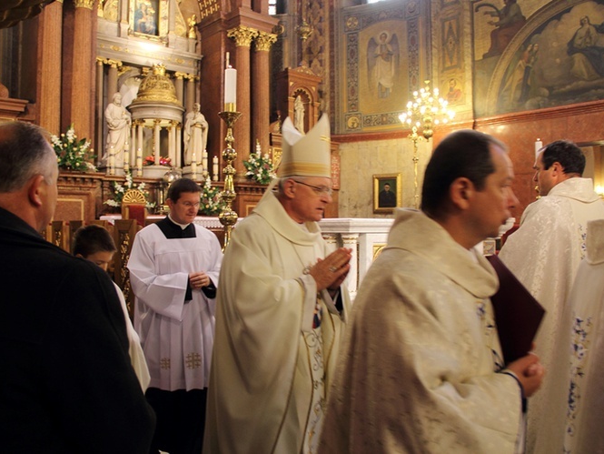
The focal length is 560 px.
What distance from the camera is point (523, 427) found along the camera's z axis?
1606 millimetres

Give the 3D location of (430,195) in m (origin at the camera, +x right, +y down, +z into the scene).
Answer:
(0.38, -0.09, 1.67)

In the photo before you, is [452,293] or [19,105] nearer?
[452,293]

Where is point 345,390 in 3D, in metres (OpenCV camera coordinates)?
(0.13, 0.48, 1.67)

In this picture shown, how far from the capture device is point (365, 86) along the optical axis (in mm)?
15350

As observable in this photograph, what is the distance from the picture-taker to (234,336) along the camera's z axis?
8.86 ft

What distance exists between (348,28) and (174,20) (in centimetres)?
474

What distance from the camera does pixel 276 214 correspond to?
2.99 metres

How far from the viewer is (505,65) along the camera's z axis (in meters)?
13.4

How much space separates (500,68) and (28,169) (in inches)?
537

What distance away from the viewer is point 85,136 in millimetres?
11081

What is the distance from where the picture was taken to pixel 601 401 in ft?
7.59

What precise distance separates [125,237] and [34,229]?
4.10 m

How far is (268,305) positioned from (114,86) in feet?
38.8

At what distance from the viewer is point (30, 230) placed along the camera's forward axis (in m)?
1.39

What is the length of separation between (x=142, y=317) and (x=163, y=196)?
7910 mm

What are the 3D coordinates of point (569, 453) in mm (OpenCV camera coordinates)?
(1201, 1014, 2543)

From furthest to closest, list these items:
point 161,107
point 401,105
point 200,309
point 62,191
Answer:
point 401,105 > point 161,107 > point 62,191 > point 200,309

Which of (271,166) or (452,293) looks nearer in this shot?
(452,293)

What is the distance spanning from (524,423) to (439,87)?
13738 millimetres

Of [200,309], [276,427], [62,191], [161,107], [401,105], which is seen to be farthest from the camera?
[401,105]

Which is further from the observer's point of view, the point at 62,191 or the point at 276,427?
the point at 62,191

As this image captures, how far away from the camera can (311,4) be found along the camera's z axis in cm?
1603
